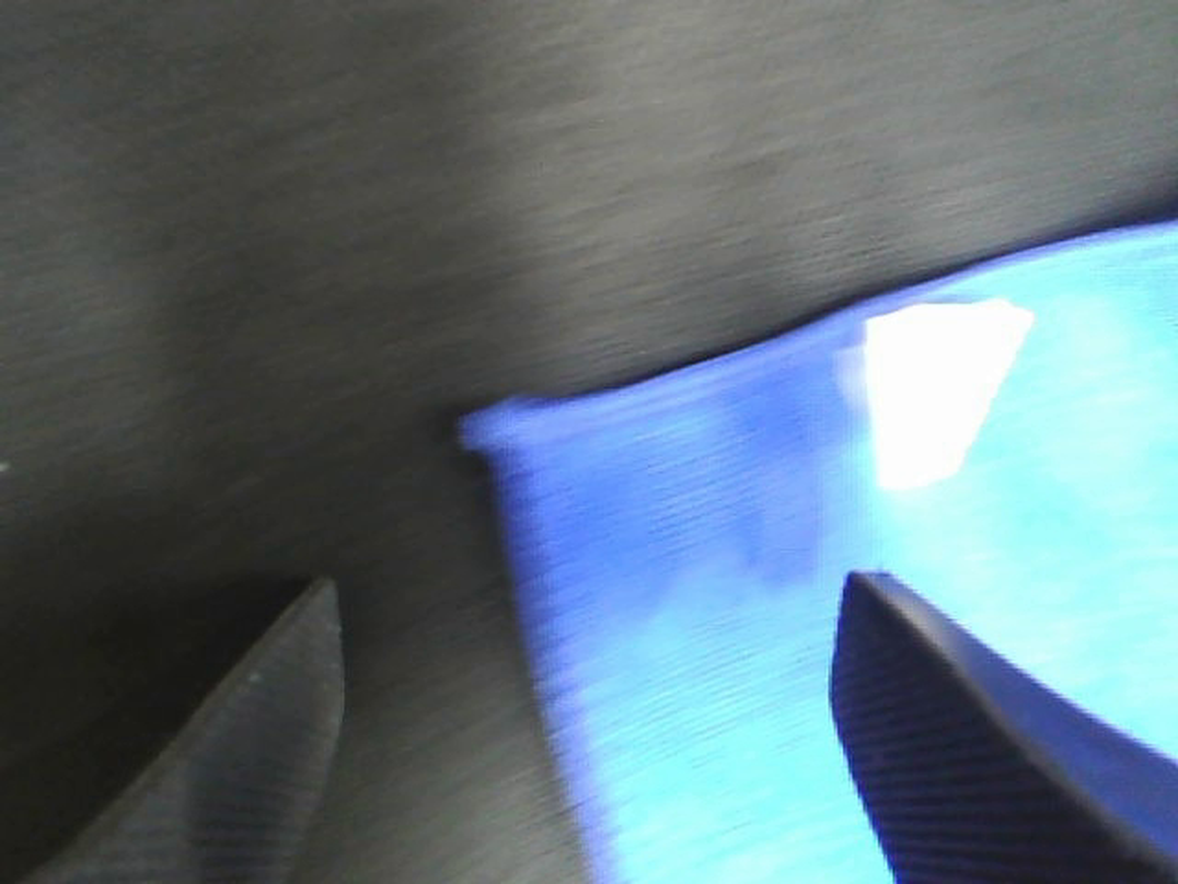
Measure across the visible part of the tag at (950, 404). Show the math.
Physical size ≈ 2.8 cm
Edges: (944, 302), (955, 471)
Apparent size = sqrt((955 - 944)^2 + (471 - 302)^2) = 169 px
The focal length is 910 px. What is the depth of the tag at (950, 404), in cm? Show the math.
Distance from the camera = focal length * physical size / apparent size = 910 * 2.8 / 169 = 15.1 cm
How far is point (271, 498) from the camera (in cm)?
11.6
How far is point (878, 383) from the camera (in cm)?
14.4
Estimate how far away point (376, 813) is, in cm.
12.5
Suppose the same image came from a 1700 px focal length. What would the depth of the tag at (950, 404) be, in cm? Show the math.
Distance from the camera = focal length * physical size / apparent size = 1700 * 2.8 / 169 = 28.2 cm
